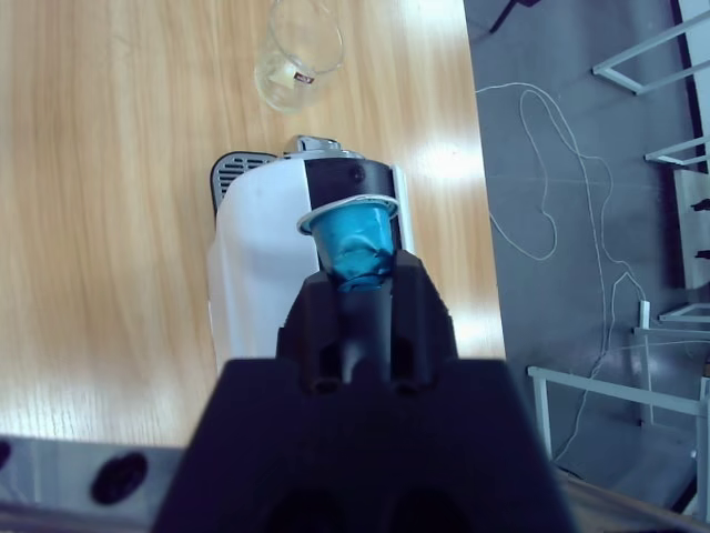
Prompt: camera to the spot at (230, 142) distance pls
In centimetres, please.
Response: Maybe 33.7 centimetres.

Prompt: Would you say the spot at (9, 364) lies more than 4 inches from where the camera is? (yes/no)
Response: yes

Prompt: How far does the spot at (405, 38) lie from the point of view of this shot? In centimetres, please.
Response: Looks like 45.6 centimetres.

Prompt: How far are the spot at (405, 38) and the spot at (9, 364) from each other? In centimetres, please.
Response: approx 56.4 centimetres

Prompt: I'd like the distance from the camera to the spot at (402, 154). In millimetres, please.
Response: About 445 millimetres from the camera.

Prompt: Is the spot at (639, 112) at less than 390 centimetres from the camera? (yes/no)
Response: yes

